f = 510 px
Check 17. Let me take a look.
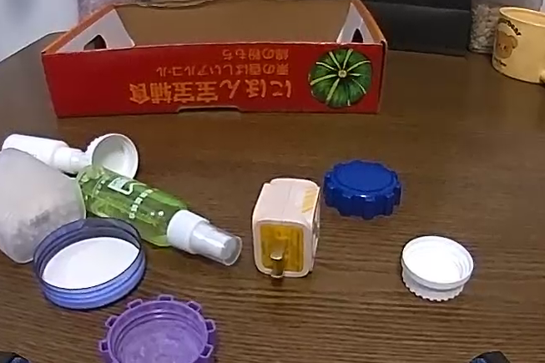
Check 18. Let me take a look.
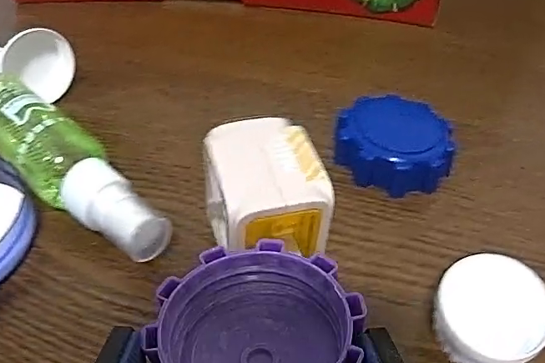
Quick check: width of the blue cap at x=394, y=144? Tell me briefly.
Around 5.2 cm across.
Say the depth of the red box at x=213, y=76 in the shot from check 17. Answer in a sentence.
I'd say 45.1 cm.
